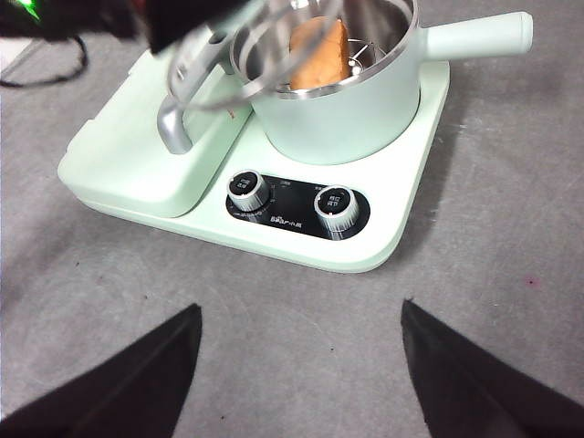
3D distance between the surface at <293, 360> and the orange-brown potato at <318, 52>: 259 millimetres
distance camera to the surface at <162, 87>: 455 millimetres
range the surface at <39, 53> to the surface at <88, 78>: 206 millimetres
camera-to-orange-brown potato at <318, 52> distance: 351 millimetres
